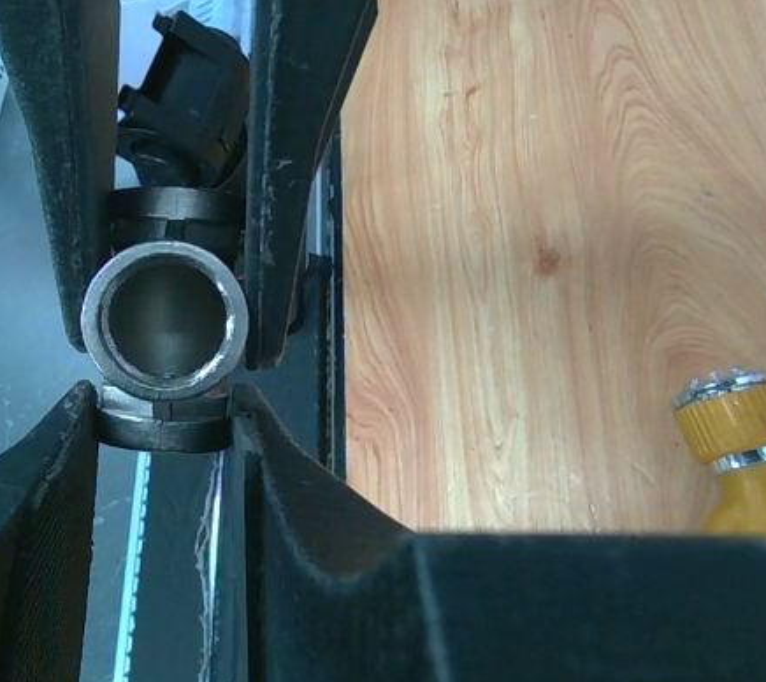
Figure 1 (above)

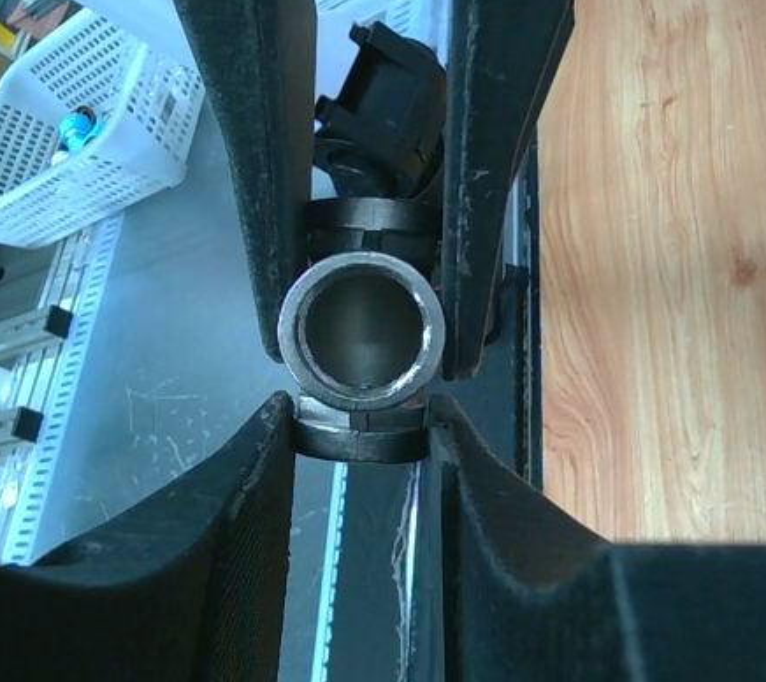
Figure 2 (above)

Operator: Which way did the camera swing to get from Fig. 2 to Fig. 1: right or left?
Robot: Right.
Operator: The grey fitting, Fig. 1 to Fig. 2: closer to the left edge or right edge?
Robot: Right edge.
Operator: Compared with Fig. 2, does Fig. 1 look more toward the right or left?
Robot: Right.
